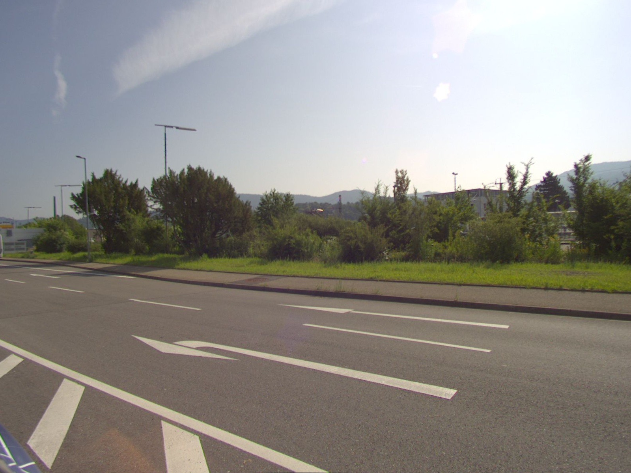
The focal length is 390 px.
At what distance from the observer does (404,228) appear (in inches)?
795

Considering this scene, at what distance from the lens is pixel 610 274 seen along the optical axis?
35.8ft

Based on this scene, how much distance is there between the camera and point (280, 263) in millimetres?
18642

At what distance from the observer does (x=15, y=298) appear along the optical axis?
458 inches

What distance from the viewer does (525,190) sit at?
18188mm

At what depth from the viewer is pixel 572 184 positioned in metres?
16.3

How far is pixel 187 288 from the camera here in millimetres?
13812

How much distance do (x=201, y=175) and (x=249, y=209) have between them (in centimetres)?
361

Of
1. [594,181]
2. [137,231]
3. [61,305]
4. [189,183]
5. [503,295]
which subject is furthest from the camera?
[137,231]

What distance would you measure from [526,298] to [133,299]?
10006 mm

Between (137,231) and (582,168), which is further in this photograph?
(137,231)

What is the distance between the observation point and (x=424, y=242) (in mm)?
16636

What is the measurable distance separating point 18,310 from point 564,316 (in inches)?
476

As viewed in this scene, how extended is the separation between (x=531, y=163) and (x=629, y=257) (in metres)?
6.13

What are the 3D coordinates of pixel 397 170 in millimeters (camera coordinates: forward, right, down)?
(20695, 4285, -3336)

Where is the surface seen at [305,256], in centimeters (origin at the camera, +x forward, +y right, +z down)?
(1863, -48, 89)

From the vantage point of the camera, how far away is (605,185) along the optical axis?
1537 centimetres

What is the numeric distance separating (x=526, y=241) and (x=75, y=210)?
3505 cm

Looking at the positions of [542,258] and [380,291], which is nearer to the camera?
[380,291]

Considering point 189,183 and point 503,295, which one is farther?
point 189,183

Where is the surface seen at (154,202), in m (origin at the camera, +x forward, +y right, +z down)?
(25.07, -10.38, -2.15)

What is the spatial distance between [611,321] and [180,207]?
20663mm

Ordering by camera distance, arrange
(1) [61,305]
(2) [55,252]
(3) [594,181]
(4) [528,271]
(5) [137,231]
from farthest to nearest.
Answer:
(2) [55,252]
(5) [137,231]
(3) [594,181]
(4) [528,271]
(1) [61,305]
